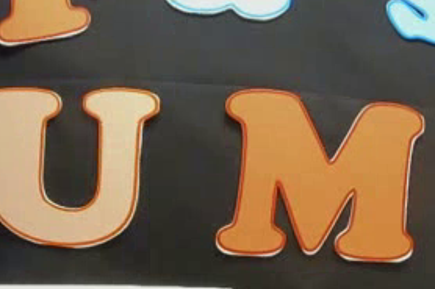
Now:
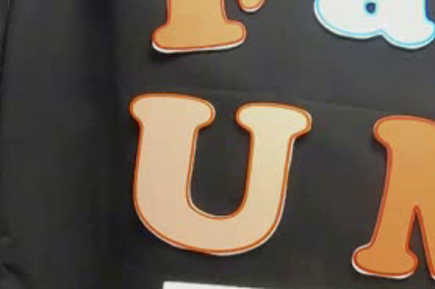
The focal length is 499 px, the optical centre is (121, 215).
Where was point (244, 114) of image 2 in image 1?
[91, 102]
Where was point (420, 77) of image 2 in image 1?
[275, 49]
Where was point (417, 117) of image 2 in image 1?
[272, 90]
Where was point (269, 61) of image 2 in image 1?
[118, 45]
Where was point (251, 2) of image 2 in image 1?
out of view
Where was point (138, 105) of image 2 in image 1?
out of view
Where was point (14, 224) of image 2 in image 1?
out of view
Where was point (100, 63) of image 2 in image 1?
out of view
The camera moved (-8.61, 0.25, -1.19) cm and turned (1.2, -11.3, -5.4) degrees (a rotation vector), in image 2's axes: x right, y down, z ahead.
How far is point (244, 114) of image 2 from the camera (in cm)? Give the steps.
Match in image 1: (91, 102)
Lens distortion: too large to triangulate
Depth by eye ≈ 86.4 cm
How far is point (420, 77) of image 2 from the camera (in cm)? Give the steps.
Match in image 1: (275, 49)
Lens distortion: too large to triangulate
Depth by eye ≈ 76.6 cm
